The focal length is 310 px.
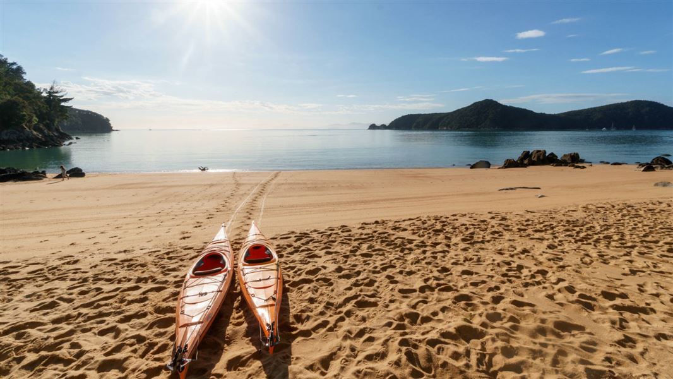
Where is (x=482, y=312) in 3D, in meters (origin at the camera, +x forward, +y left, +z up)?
(4.80, -2.28, -1.92)

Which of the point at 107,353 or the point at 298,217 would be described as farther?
the point at 298,217

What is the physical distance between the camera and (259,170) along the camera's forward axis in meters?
31.1

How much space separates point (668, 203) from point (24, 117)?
289 ft

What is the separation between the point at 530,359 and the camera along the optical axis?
3.85m

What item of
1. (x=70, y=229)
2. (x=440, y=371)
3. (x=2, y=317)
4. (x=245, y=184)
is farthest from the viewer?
(x=245, y=184)

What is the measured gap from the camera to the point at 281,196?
15.2m

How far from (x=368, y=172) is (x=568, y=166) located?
63.4 ft

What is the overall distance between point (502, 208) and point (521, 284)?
6791mm

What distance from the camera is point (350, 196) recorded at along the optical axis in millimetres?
14867

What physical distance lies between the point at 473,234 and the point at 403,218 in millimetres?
2577

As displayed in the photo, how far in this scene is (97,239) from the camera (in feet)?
29.6

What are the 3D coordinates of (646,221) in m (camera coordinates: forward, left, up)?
(9.03, -9.09, -0.94)

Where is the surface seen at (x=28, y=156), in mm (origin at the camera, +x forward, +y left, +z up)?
(43188, 43291, 4564)

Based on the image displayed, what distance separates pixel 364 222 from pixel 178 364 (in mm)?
6960

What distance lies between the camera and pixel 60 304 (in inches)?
215

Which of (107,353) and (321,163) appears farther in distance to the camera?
(321,163)

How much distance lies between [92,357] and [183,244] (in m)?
4.42

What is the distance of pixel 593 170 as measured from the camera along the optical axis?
86.6 ft

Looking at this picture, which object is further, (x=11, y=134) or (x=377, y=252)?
(x=11, y=134)

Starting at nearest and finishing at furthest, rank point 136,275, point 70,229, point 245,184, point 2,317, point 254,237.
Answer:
1. point 2,317
2. point 136,275
3. point 254,237
4. point 70,229
5. point 245,184

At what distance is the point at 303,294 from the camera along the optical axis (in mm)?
5641

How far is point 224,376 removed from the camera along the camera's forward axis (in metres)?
3.81
